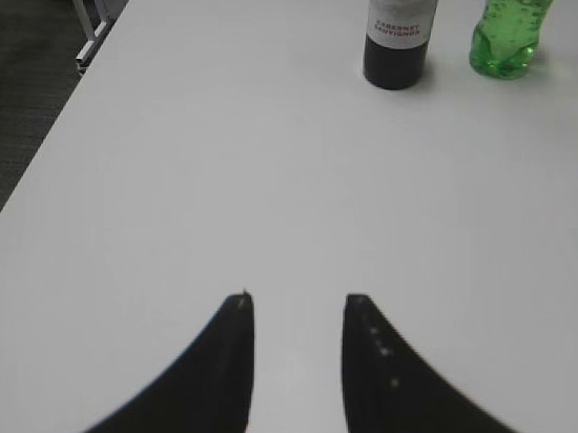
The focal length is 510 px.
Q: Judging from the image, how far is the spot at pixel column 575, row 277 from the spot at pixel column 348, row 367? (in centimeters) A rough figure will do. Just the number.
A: 33
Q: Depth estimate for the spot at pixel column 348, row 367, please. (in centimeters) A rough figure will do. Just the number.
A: 11
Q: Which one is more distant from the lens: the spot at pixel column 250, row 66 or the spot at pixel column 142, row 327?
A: spot at pixel column 250, row 66
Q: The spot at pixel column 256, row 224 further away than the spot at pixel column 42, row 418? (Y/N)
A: Y
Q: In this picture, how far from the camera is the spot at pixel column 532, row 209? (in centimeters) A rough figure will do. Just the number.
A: 42
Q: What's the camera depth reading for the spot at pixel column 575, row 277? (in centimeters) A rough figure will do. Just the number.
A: 38
